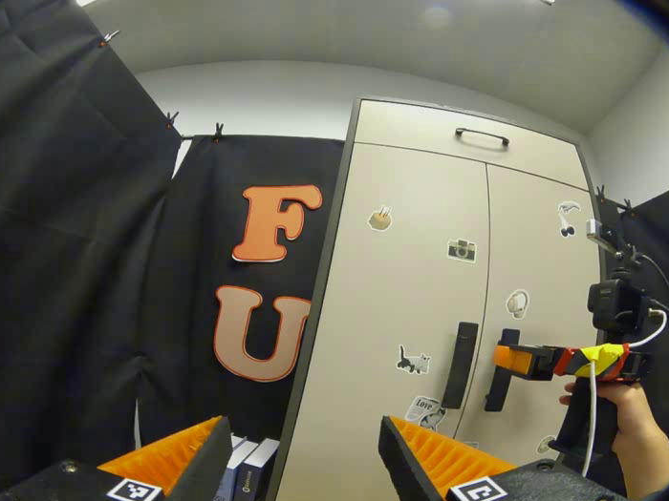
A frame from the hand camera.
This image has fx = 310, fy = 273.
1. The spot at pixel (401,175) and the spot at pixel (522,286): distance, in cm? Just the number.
31.0
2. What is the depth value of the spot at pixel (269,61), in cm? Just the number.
193.4
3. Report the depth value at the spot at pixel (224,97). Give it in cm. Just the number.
181.0
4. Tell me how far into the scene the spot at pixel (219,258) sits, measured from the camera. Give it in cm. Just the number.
96.3
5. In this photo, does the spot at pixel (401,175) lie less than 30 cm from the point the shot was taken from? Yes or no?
no
